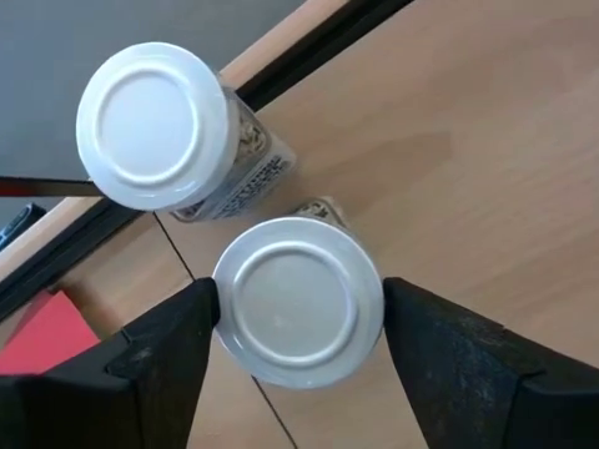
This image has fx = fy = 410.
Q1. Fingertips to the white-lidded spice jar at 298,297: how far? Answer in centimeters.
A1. around 0.7 cm

